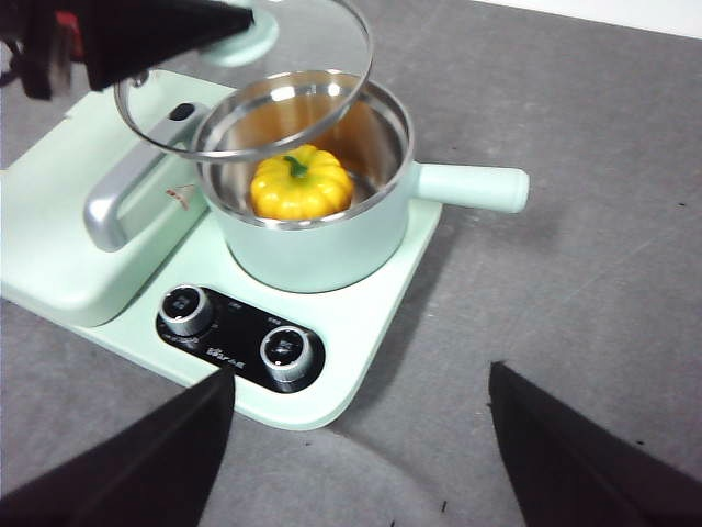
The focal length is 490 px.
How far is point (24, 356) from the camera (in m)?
0.420
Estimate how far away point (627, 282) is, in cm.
43.2
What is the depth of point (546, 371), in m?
0.390
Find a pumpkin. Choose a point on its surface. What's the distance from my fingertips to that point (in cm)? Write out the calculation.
Where the fingertips would meet: at (363, 380), depth ≈ 12.3 cm
Pumpkin: at (302, 184), depth ≈ 37.4 cm
Forward = object depth - fingertip depth = 37.4 - 12.3 = 25.1 cm
Right of the fingertips ≈ -4.5 cm
Down from the fingertips ≈ -8.8 cm
Distance = √(forward² + right² + down²) = √(25.1² + (-4.5)² + (-8.8)²) = 27.0 cm
